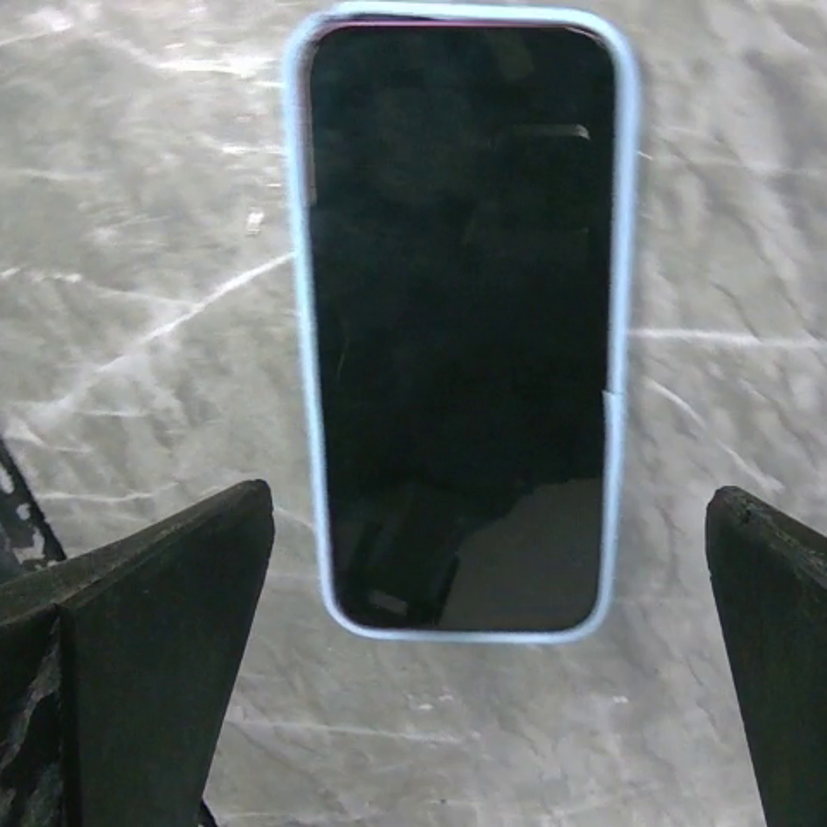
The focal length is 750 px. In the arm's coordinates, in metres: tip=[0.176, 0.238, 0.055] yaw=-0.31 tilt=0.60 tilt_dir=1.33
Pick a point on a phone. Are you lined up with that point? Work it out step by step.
Phone: pixel (459, 104)
Where the gripper would land if it went straight down: (502, 438)
Error right in the image: about -0.009 m
Error up in the image: about 0.079 m
Image right, in the arm's axes = (cos(yaw), sin(yaw)) = (cos(-0.31), sin(-0.31)) = (0.952, -0.305)
Image up, in the arm's axes = (-sin(yaw), cos(yaw)) = (0.305, 0.952)
Move = error right * image right + error up * image up = -0.009 * (0.952, -0.305) + 0.079 * (0.305, 0.952) = (0.016, 0.078) m
New position = tip + move = (0.176, 0.238) + (0.016, 0.078) = (0.192, 0.316) m
Distance to move = sqrt(0.016^2 + 0.078^2) = 0.080 m
Lined up (within 0.02 m)? 0.080 >= 0.02, so no
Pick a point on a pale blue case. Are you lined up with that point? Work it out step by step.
Pale blue case: pixel (302, 42)
Where the gripper would land if it went straight down: (502, 438)
Error right in the image: about -0.043 m
Error up in the image: about 0.092 m
Image right, in the arm's axes = (cos(yaw), sin(yaw)) = (cos(-0.31), sin(-0.31)) = (0.952, -0.305)
Image up, in the arm's axes = (-sin(yaw), cos(yaw)) = (0.305, 0.952)
Move = error right * image right + error up * image up = -0.043 * (0.952, -0.305) + 0.092 * (0.305, 0.952) = (-0.013, 0.101) m
New position = tip + move = (0.176, 0.238) + (-0.013, 0.101) = (0.163, 0.339) m
Distance to move = sqrt((-0.013)^2 + 0.101^2) = 0.102 m
Lined up (within 0.02 m)? 0.102 >= 0.02, so no
